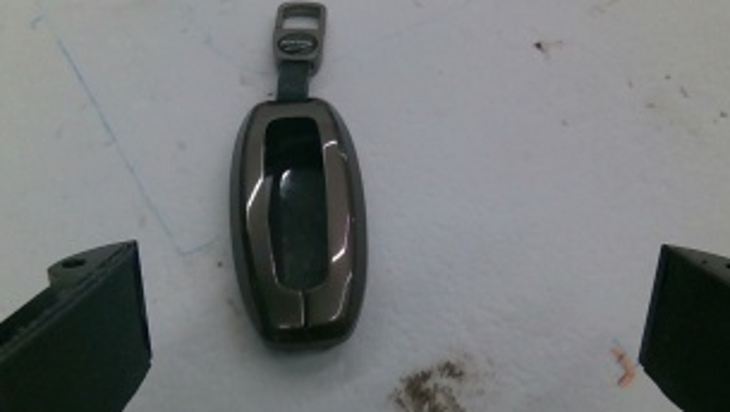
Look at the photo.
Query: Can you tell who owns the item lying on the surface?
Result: No, the photo doesn't show who it belongs to.
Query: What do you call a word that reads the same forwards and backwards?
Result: It is called a palindrome.
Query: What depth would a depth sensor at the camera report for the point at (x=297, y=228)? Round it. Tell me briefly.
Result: The camera is 16 centimetres from the point at (x=297, y=228).
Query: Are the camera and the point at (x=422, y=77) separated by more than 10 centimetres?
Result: yes
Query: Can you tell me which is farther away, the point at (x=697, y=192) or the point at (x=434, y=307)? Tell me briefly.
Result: The point at (x=697, y=192) sits farther back.
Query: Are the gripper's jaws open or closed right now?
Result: The gripper is open, with its jaws wide apart.
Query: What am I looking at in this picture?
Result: A dark, glossy key fob with a metal loop at the top lies on a pale, marked surface, with two black gripper jaws at the lower corners.
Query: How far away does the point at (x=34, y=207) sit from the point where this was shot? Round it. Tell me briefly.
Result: It's roughly 17 centimetres from the lens.
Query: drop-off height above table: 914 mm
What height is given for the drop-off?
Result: 914 mm
